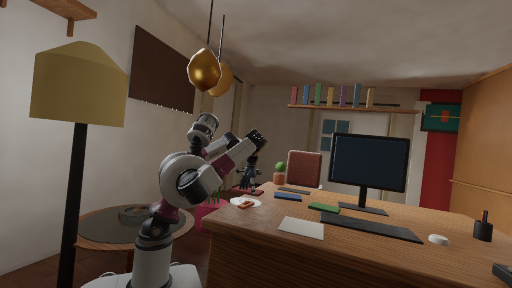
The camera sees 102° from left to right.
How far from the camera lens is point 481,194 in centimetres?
359.8

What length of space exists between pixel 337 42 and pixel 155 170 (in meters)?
3.44

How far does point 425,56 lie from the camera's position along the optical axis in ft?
11.34

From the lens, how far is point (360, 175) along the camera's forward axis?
1880 mm

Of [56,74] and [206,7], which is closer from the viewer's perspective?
[56,74]

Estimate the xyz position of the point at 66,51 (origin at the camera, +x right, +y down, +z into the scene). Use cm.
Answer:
(-100.0, -48.8, 110.1)

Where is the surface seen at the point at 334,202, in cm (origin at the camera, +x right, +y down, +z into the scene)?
(76.6, 57.1, 203.7)

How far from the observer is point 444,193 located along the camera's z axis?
469.5 cm

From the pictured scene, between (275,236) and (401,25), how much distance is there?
10.310ft

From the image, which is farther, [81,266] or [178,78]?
[178,78]

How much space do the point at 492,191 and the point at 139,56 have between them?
18.252ft

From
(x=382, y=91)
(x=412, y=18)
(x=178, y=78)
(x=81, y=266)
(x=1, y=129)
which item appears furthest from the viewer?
(x=382, y=91)

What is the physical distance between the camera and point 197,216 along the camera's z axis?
2806mm

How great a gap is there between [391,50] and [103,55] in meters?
3.90

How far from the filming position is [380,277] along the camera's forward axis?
102.1cm

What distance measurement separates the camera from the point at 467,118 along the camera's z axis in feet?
13.73

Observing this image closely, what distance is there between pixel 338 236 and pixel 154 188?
107.78 inches

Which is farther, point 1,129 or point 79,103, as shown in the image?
point 1,129

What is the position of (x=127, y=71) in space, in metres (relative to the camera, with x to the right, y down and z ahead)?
(-1.540, -0.869, 2.501)

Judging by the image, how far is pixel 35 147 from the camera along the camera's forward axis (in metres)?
1.78

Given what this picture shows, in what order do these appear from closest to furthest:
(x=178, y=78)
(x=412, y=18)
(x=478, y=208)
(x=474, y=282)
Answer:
1. (x=474, y=282)
2. (x=412, y=18)
3. (x=178, y=78)
4. (x=478, y=208)

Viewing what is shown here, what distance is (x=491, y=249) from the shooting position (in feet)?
4.24

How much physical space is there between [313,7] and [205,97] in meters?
2.29
